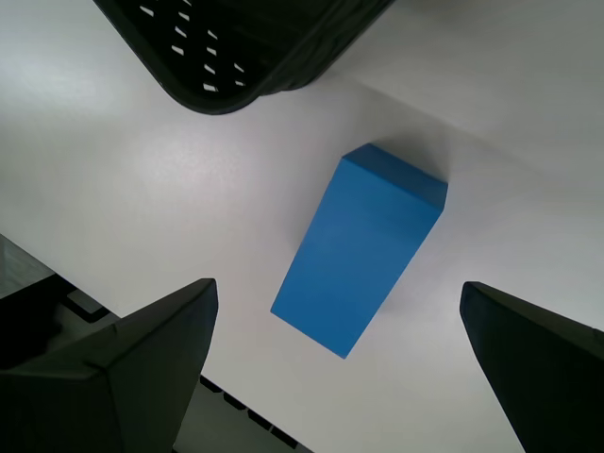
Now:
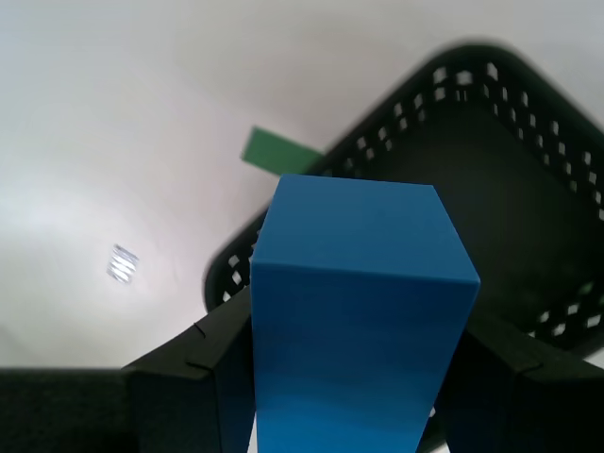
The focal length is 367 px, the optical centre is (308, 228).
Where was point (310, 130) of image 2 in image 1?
out of view
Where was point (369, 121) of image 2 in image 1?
out of view
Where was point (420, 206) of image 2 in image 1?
moved
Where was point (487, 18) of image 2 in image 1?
out of view
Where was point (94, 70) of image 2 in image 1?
out of view
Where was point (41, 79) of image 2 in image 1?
out of view
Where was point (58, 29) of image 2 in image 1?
out of view
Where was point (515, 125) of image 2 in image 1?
out of view
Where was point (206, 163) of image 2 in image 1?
out of view
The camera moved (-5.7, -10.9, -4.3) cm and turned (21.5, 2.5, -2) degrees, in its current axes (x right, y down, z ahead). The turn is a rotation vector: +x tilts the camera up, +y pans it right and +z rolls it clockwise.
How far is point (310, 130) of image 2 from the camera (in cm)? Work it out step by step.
Same point in image 1: out of view, so can't triangulate
Estimated depth ≈ 23.7 cm
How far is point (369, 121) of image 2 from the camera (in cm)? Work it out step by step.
Same point in image 1: out of view, so can't triangulate
Estimated depth ≈ 17.0 cm
